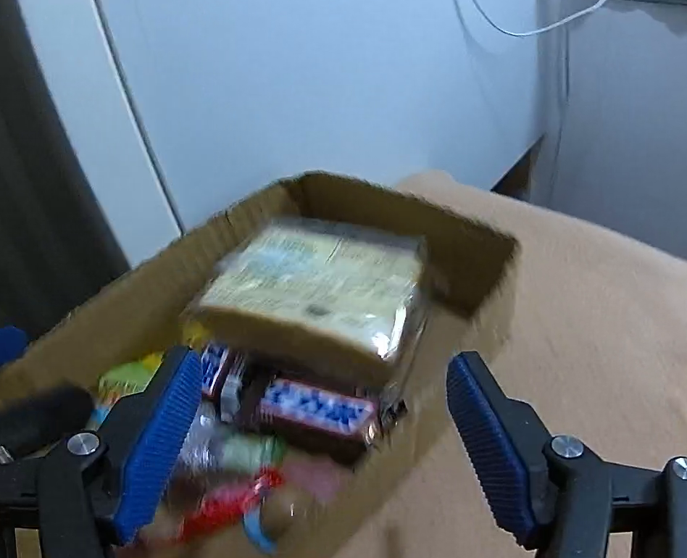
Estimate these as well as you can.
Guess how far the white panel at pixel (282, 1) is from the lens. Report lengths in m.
0.245

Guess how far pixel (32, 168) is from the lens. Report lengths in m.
0.273

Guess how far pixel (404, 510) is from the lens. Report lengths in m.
0.177

